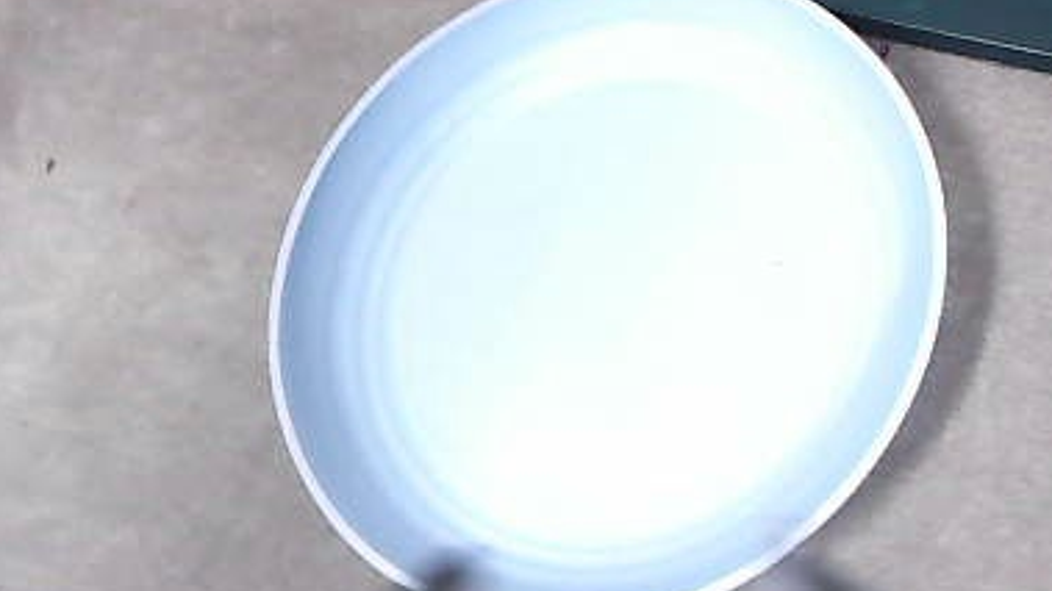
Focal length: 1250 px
[INFO] the plate at 609,284 measured width: 19.8 centimetres
[INFO] the plate at 609,284 depth estimate: 37.2 centimetres
